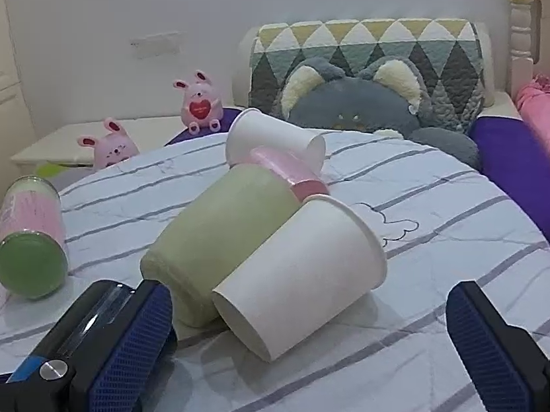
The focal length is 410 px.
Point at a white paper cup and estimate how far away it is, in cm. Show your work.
Pixel: (324, 258)
Edges: (264, 242), (335, 315)
Size in pixels = √((335 − 264)² + (315 − 242)²) = 102 px
Physical size ≈ 5.9 cm
Depth = focal length × physical size ÷ size in pixels = 410 × 5.9 ÷ 102 = 23.7 cm
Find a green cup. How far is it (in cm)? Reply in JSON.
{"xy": [247, 205], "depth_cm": 26.5}
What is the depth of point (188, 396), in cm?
19.9
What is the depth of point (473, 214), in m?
0.331
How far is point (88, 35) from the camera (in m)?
1.488
